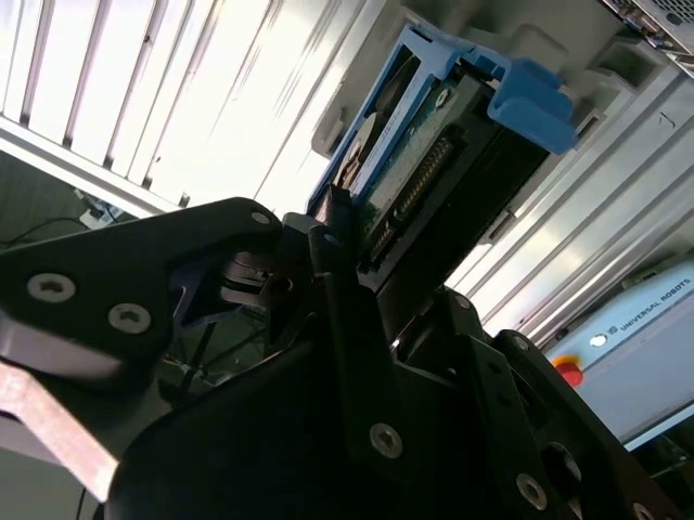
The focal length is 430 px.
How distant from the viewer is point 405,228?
0.393 feet

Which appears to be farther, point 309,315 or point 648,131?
point 648,131

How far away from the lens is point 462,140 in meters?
0.107

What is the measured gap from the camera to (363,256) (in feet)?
0.418

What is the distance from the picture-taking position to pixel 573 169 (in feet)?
1.343

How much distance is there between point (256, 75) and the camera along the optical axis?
37.5 cm

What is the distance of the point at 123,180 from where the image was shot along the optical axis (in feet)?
1.411

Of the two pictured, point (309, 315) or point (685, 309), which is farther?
point (685, 309)

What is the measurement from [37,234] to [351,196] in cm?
162.0

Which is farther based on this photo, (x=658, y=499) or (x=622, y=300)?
(x=622, y=300)

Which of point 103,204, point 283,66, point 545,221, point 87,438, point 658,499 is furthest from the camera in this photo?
point 103,204

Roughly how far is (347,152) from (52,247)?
15.6cm

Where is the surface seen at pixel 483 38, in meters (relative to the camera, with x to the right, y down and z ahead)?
(0.098, -0.157, 0.304)

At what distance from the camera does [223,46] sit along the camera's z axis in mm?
364

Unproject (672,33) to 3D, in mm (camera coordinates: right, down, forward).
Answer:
(225, -155, 292)

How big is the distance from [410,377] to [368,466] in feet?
0.103

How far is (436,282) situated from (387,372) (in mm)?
49

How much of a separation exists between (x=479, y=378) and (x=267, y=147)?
0.361 m

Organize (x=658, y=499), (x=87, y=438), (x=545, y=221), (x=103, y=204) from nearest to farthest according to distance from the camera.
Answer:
(x=87, y=438) < (x=658, y=499) < (x=545, y=221) < (x=103, y=204)

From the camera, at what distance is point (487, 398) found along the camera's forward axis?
85 millimetres

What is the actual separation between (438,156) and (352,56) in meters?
0.293

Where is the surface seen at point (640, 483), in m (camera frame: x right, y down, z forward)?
(0.060, 0.046, 0.086)

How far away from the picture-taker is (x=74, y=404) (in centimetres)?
6.2
